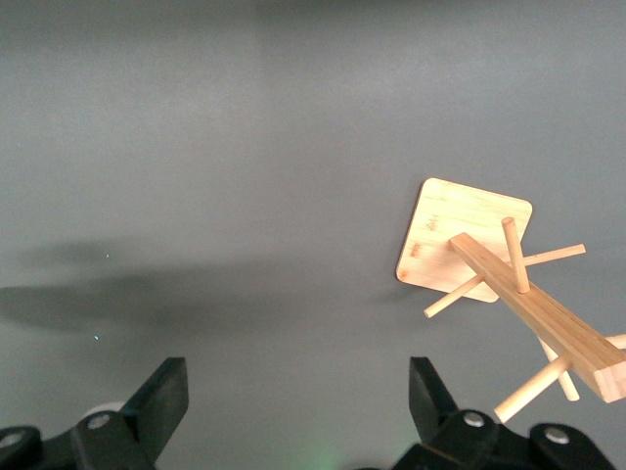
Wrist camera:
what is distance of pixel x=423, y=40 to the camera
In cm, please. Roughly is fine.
50 centimetres

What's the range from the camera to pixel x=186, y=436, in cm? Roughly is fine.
68 centimetres

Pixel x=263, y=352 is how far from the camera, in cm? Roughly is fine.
63 centimetres

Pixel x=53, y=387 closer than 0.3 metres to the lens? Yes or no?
no

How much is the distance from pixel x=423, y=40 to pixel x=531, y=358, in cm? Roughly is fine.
52 centimetres

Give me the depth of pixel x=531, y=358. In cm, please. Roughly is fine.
61 centimetres

